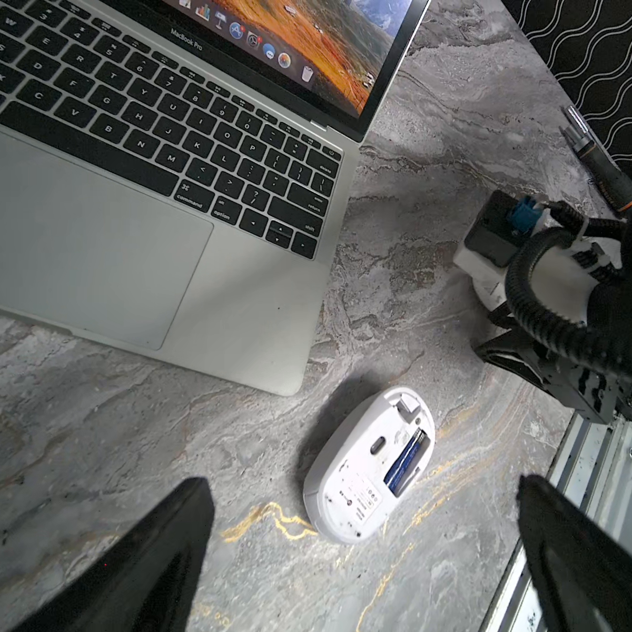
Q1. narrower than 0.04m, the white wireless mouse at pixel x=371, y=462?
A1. No

